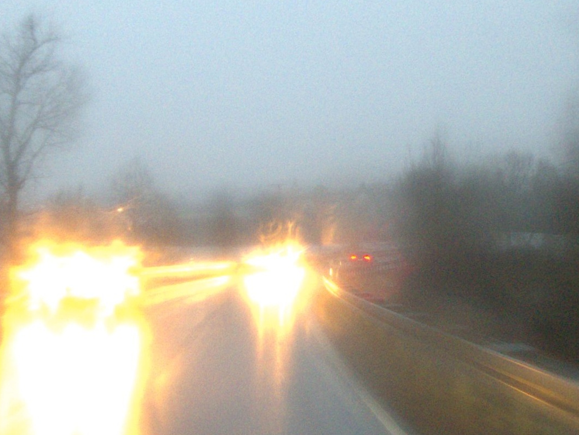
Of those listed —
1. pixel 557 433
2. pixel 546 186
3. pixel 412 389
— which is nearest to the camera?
pixel 557 433

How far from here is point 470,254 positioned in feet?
99.5

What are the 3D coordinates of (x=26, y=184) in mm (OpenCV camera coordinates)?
(-19449, -2312, 64277)

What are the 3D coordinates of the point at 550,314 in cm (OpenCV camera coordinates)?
(433, 154, 1500)

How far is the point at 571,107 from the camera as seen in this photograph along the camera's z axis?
13.8 m

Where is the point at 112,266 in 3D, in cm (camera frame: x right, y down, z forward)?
(-393, 103, 1935)

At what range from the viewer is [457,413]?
877 cm

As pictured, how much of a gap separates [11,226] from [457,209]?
126 feet

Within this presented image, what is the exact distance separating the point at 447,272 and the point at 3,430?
946 inches

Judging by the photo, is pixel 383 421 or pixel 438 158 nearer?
pixel 383 421

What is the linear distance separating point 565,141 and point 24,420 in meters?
9.28

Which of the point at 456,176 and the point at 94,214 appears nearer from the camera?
the point at 456,176

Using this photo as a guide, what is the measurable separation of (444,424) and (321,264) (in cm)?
1693

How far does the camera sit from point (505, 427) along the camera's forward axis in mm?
8155

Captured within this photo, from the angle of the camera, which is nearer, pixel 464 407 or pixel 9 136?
pixel 464 407

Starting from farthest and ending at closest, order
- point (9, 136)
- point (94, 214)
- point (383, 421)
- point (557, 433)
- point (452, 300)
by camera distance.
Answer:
point (9, 136) > point (94, 214) > point (452, 300) > point (383, 421) > point (557, 433)

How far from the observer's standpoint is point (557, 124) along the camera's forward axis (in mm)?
13877

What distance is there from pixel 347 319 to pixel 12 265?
48.6m

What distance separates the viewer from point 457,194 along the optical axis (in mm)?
38611

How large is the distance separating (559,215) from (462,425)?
608 centimetres

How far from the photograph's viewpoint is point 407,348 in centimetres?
1417

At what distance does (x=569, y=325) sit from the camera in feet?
49.8

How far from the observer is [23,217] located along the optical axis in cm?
6447
